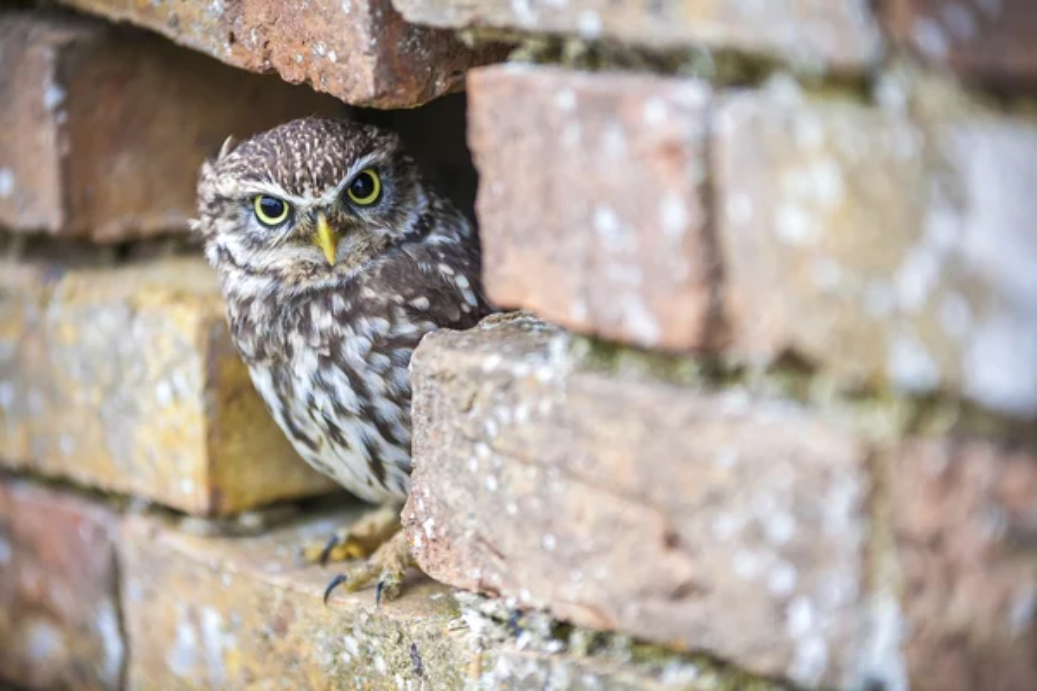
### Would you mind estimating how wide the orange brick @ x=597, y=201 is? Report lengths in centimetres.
about 9cm

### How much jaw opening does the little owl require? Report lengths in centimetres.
about 10cm

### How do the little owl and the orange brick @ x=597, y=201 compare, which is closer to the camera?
the orange brick

